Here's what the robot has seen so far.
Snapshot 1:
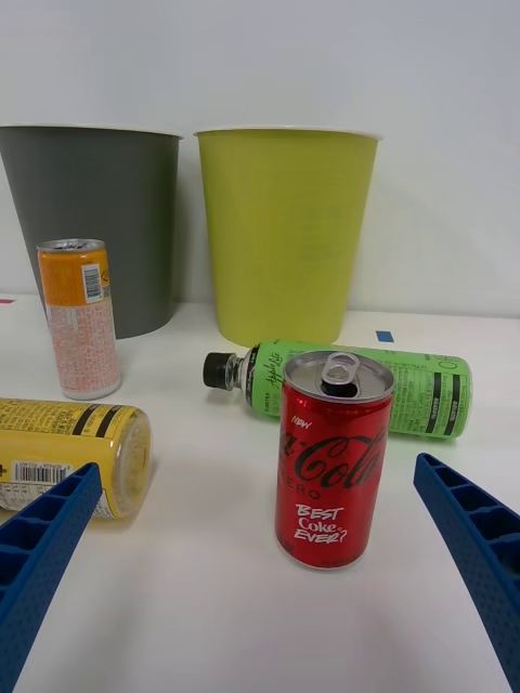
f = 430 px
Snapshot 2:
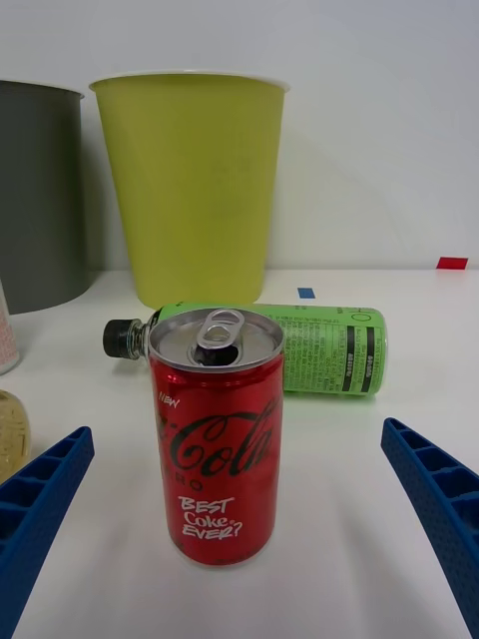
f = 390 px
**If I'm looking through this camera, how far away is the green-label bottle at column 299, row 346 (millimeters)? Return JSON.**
{"estimate_mm": 265}

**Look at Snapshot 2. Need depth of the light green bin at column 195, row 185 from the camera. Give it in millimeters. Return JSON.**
{"estimate_mm": 368}

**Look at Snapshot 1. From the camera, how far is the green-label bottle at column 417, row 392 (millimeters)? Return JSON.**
{"estimate_mm": 307}

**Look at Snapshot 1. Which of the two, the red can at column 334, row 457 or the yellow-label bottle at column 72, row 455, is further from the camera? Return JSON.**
{"estimate": "yellow-label bottle"}

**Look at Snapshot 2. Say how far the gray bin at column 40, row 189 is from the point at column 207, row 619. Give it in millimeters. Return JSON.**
{"estimate_mm": 406}

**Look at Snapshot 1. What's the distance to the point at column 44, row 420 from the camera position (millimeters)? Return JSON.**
{"estimate_mm": 234}

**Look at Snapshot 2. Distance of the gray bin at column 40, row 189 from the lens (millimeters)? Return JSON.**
{"estimate_mm": 404}

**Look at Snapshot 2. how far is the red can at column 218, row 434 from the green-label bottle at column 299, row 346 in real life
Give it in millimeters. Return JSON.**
{"estimate_mm": 137}

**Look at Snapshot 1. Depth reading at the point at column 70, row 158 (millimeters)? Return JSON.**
{"estimate_mm": 409}

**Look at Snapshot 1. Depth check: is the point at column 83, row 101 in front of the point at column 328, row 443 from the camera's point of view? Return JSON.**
{"estimate": false}

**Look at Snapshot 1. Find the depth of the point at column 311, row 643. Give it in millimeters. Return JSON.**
{"estimate_mm": 188}

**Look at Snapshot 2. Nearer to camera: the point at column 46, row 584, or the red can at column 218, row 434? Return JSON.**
{"estimate": "red can at column 218, row 434"}

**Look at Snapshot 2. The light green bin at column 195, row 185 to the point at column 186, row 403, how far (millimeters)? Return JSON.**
{"estimate_mm": 281}

